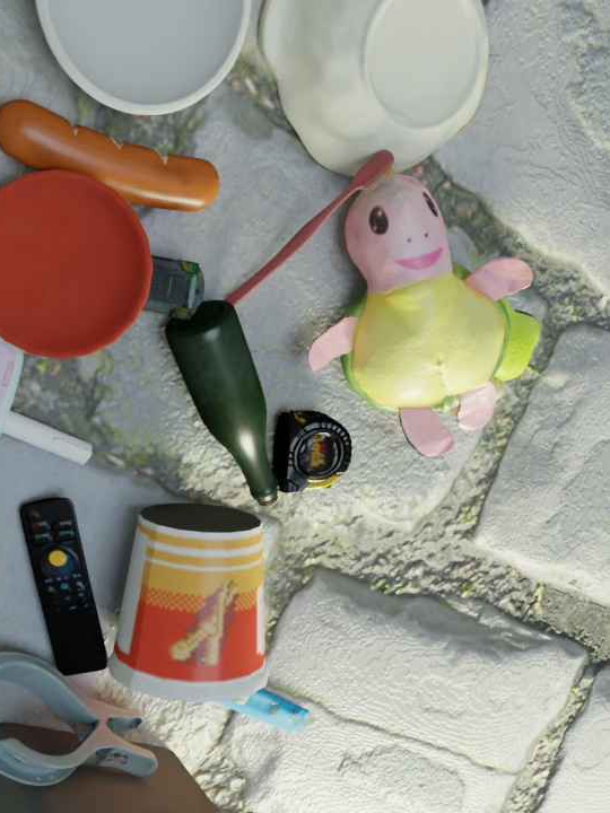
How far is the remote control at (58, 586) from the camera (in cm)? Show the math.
Opposite edges: (43, 498), (84, 673)
Real size across the line of sight ≈ 13.7 cm
Size in the image = √((84 − 43)² + (673 − 498)²) = 180 px
Focal length ≈ 1040 px
Depth = focal length × real size ÷ size in the image = 1040 × 13.7 ÷ 180 = 79.2 cm
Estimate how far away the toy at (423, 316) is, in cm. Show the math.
Opposite edges: (344, 219), (530, 361)
Real size across the line of sight ≈ 18.9 cm
Size in the image = √((530 − 344)² + (361 − 219)²) = 234 px
Depth = focal length × real size ÷ size in the image = 1040 × 18.9 ÷ 234 = 84.0 cm
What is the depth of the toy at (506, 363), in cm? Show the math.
Opposite edges: (508, 301), (447, 411)
Real size across the line of sight ≈ 11.1 cm
Size in the image = √((508 − 447)² + (411 − 301)²) = 126 px
Depth = focal length × real size ÷ size in the image = 1040 × 11.1 ÷ 126 = 91.6 cm
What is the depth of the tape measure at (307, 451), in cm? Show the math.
Opposite edges: (300, 410), (300, 491)
Real size across the line of sight ≈ 6.7 cm
Size in the image = 491 − 410 = 81 px
Depth = focal length × real size ÷ size in the image = 1040 × 6.7 ÷ 81 = 86.0 cm
